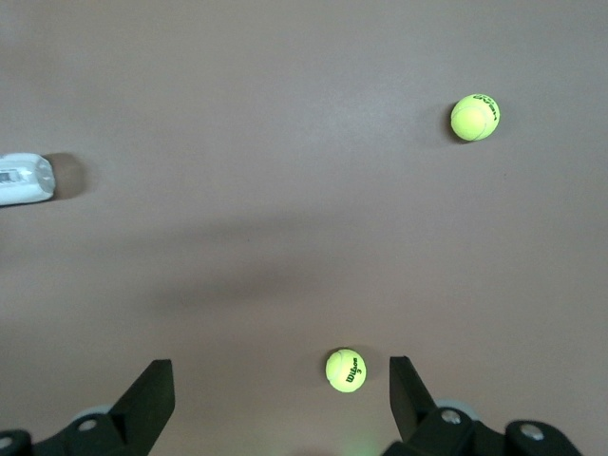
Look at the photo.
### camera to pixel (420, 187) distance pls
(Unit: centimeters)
60.2 centimeters

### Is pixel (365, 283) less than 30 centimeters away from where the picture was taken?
nope

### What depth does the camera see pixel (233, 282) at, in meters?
0.633 meters

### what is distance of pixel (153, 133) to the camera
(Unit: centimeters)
59.0 centimeters

